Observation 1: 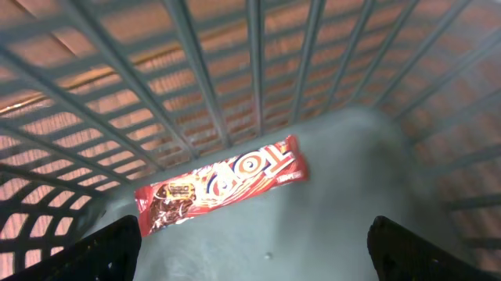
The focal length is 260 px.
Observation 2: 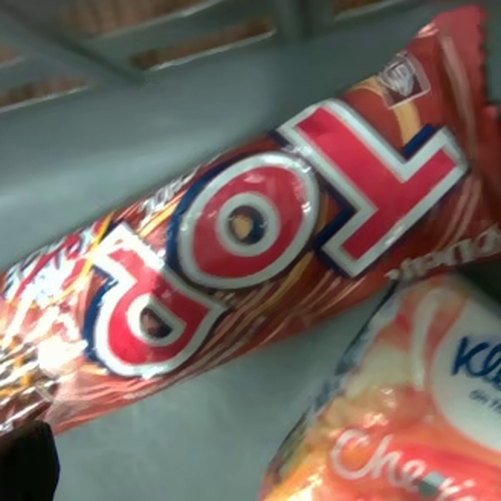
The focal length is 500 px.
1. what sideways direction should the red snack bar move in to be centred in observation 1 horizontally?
right
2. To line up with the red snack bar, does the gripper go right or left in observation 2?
right
